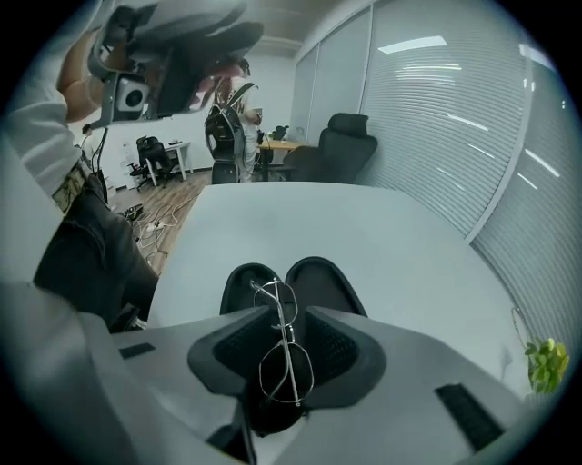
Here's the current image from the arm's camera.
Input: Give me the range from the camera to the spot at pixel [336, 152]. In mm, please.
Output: About 933 millimeters.
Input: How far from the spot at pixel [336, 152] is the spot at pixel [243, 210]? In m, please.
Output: About 0.96 meters.
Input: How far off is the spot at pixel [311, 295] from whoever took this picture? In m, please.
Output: About 0.15 meters.
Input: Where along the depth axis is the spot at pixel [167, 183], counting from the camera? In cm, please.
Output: About 203 centimeters.
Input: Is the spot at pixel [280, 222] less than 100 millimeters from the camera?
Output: No.
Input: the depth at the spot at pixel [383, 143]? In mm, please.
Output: About 714 millimeters.
